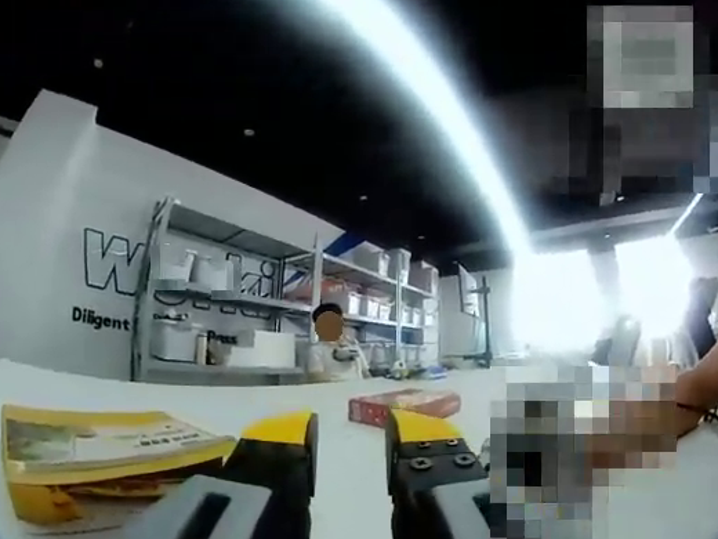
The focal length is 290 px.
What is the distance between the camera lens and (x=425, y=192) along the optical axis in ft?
11.905

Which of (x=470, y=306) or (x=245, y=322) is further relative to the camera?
(x=245, y=322)

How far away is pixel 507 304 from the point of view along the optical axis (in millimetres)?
4826

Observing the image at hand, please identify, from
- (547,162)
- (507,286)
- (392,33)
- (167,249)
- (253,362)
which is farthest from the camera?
(507,286)

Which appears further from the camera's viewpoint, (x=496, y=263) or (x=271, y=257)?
(x=496, y=263)

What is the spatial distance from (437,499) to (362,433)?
1.628ft

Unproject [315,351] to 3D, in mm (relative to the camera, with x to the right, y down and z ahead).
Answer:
(-307, 575, 1972)

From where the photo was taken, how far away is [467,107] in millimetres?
2230

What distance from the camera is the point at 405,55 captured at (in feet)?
5.047

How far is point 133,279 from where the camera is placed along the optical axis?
1.961 metres

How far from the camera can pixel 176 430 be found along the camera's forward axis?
0.241m

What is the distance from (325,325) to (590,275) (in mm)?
4621

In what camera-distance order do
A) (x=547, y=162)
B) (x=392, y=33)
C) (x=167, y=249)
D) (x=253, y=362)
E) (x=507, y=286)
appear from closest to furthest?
(x=392, y=33) < (x=167, y=249) < (x=253, y=362) < (x=547, y=162) < (x=507, y=286)

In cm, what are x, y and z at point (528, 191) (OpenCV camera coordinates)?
(233.9, -109.9, 344.0)

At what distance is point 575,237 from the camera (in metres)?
4.196

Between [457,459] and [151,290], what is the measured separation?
198.4 centimetres

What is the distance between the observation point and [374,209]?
13.164 ft

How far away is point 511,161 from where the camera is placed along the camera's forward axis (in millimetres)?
2893

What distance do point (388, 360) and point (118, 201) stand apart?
3688mm

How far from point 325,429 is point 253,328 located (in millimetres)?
2640

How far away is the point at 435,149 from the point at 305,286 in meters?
2.090

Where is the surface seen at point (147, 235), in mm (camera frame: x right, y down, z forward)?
(-1920, -320, 2111)
